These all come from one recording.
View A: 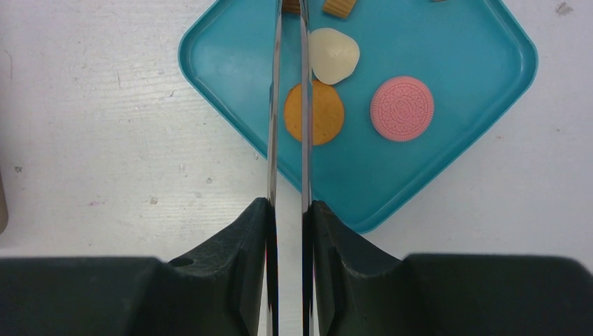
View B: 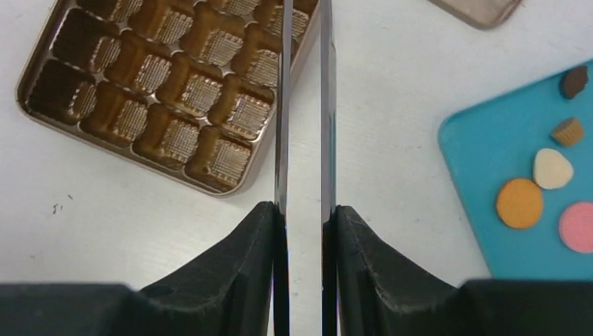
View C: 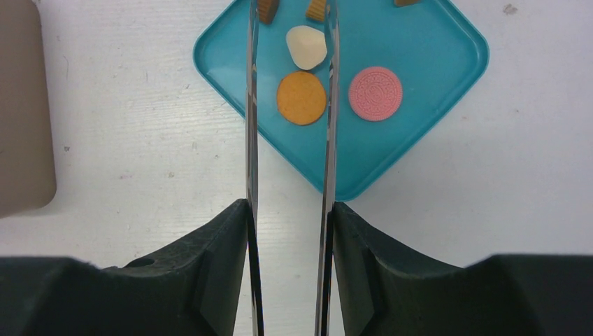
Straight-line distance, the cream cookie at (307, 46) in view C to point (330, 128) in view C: 67 millimeters.
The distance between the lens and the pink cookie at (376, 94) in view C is 253 millimeters.
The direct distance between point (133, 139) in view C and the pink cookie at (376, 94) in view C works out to 212 millimeters.
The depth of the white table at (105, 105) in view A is 206 millimeters.
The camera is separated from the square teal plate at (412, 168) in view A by 226 millimeters.
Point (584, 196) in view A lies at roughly 241 millimeters from the camera.
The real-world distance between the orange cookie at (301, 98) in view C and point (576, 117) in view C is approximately 242 millimeters.
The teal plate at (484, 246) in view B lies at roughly 359 millimeters from the camera.
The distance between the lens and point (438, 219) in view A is 236 millimeters.
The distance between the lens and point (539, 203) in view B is 351 millimeters.
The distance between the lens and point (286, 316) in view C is 280 millimeters.
